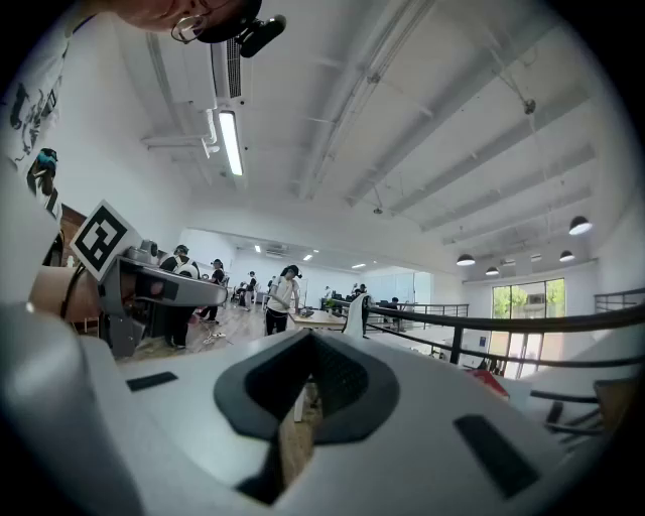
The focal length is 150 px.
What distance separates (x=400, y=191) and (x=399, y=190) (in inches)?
2.38

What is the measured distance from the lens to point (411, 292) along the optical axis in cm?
504.3

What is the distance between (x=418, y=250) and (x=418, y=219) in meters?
1.062

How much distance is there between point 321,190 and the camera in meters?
3.797

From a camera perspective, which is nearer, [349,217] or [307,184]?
[307,184]

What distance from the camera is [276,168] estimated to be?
9.930 feet

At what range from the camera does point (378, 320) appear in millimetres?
4385

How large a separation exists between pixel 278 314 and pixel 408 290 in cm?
492.0

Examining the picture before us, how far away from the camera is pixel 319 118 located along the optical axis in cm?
182.3

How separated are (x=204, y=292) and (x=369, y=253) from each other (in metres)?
4.338

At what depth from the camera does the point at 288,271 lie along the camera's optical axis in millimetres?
2519

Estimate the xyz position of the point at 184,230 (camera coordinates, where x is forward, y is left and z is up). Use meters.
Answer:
(3.166, 3.371, 0.692)

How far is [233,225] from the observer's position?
135.42 inches

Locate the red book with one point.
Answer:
(489, 379)

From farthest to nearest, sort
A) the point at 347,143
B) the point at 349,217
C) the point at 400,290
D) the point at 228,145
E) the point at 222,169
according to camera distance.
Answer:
the point at 400,290 > the point at 349,217 > the point at 222,169 > the point at 347,143 > the point at 228,145

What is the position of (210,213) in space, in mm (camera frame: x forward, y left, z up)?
(3333, 2693, 1120)

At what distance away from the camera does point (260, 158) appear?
2.756 metres

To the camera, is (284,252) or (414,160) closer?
(414,160)
